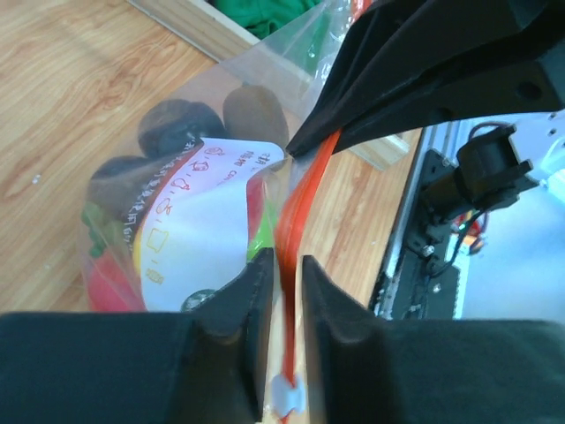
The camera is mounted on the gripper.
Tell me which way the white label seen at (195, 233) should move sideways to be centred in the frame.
right
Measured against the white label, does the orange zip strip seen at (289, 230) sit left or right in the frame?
right
